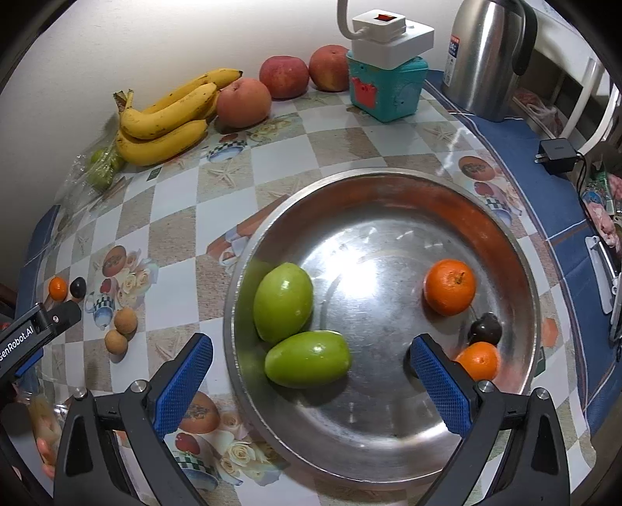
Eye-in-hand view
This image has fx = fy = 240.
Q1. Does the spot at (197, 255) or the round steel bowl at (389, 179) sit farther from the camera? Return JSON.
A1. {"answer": "spot at (197, 255)"}

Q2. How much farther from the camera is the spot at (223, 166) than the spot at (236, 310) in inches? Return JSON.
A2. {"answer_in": 3.6}

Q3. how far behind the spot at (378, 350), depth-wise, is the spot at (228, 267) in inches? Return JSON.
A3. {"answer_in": 1.5}

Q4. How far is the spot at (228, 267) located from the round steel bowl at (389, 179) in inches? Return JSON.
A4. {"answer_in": 5.9}

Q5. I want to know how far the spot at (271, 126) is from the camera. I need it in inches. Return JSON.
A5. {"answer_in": 10.1}

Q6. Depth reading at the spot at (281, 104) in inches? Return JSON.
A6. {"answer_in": 11.1}

